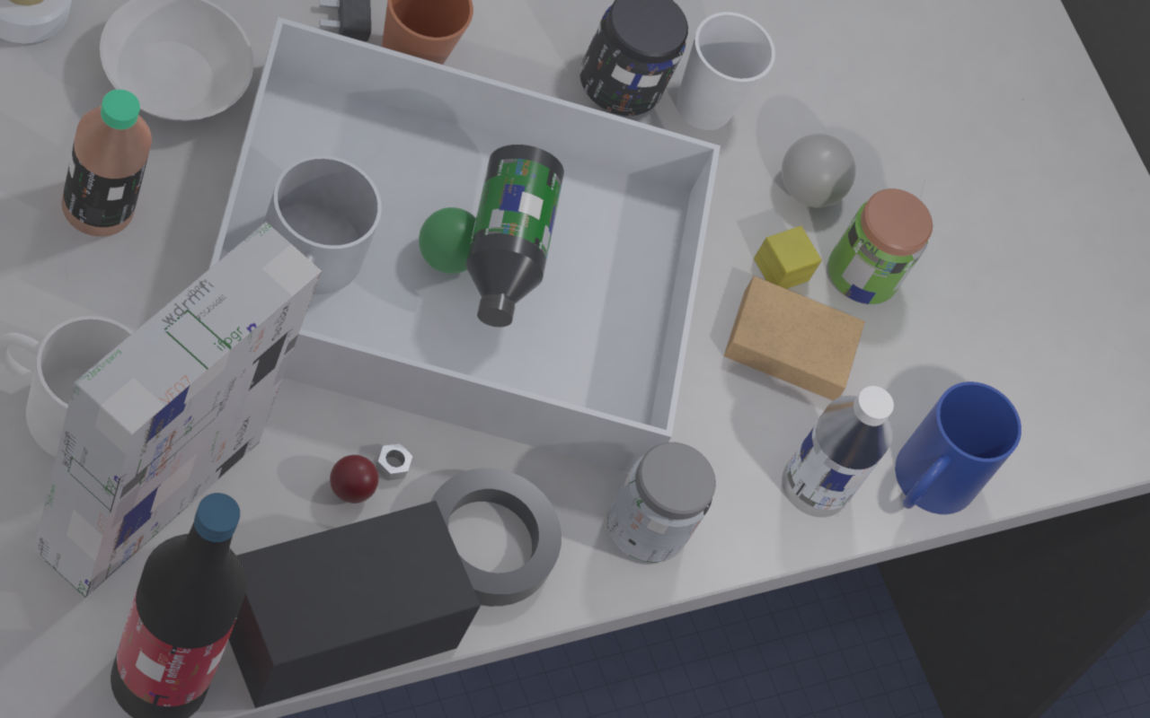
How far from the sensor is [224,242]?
2.54m

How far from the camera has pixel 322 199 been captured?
256.8cm

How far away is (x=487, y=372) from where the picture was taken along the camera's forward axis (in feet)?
8.34

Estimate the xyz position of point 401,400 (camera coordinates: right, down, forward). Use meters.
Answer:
(-0.144, 0.035, 2.494)

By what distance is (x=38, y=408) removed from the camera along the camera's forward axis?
2370 mm

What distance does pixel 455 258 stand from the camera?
2.54 m

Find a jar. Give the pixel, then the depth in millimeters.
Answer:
(661, 502), 2417 millimeters

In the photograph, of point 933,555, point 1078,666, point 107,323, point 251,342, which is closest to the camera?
point 251,342

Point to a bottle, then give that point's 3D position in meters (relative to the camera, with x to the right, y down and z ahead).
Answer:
(513,229), at (-0.051, -0.108, 2.496)

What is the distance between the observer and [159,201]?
2.54 meters

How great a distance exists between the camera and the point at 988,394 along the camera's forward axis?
2.55 m

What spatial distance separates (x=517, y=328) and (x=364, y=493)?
232mm

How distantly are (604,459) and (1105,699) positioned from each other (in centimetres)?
117.6

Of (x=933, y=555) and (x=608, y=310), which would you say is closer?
(x=608, y=310)

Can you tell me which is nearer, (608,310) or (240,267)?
(240,267)

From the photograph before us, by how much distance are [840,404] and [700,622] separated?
0.96 meters

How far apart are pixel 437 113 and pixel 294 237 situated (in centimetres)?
23.8

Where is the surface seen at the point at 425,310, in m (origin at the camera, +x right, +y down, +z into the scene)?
(-0.127, -0.042, 2.557)

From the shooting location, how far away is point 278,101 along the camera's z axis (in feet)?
8.60
